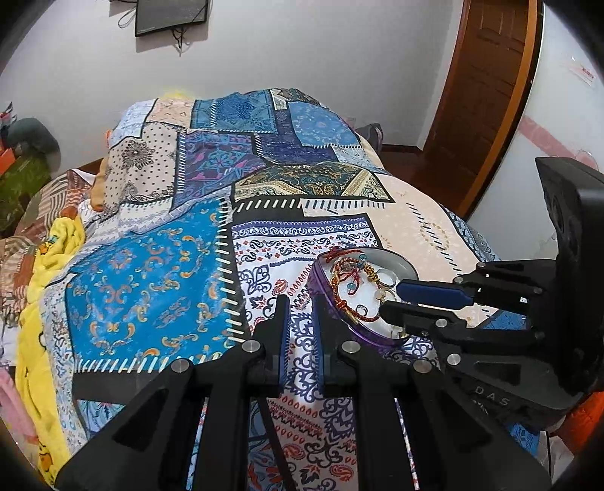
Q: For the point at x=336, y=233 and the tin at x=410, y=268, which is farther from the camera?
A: the point at x=336, y=233
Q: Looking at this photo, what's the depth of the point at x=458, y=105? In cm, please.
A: 137 cm
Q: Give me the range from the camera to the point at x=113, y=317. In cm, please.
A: 16 cm
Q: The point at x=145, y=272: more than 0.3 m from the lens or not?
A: no
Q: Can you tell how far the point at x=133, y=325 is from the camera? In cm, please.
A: 16 cm
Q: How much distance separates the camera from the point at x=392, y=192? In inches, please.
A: 14 in
